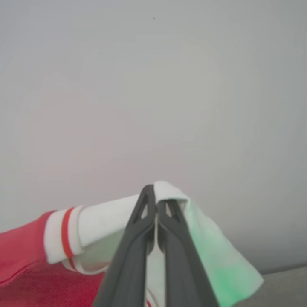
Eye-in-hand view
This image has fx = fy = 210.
Question: In this image, which is closer: the spot at pixel x=262, y=125 or the spot at pixel x=103, y=167? Use a full sentence.
Answer: Of the spot at pixel x=262, y=125 and the spot at pixel x=103, y=167, the one in front from the camera's view is the spot at pixel x=262, y=125.

Question: Is the spot at pixel x=164, y=161 less than 640 millimetres from the camera? True or false?
Answer: True.

Question: Estimate the distance between the camera and the spot at pixel x=113, y=106. Use a full sentence.
Answer: From the lens, the spot at pixel x=113, y=106 is about 321 millimetres away.

Question: is the camera less than 700 millimetres away from the spot at pixel x=276, y=148
True or false?
Answer: True.

Question: How far does the camera sit from the spot at pixel x=275, y=147? Use a full sentence.
Answer: The distance from the camera to the spot at pixel x=275, y=147 comes out to 337 millimetres.

Question: How much distance separates the camera from the spot at pixel x=132, y=80? Use a full sentence.
Answer: The spot at pixel x=132, y=80 is at a depth of 303 millimetres.

Question: Next, the distance between the spot at pixel x=132, y=80 and the spot at pixel x=113, y=106. Use a full sentence.
Answer: In the real scene, the spot at pixel x=132, y=80 and the spot at pixel x=113, y=106 are separated by 48 millimetres, point to point.

